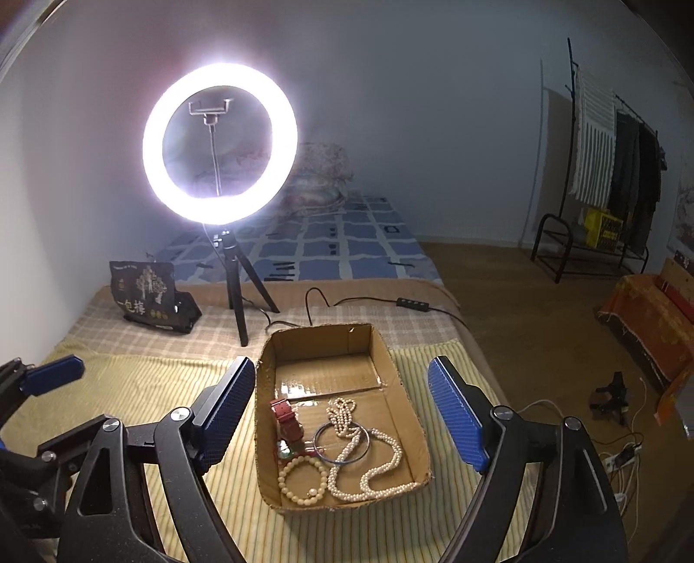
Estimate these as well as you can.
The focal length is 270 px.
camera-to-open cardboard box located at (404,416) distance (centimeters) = 29.2
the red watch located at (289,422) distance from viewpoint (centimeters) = 27.0
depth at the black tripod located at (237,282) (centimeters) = 44.6
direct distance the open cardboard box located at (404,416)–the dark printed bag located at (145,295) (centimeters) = 52.4
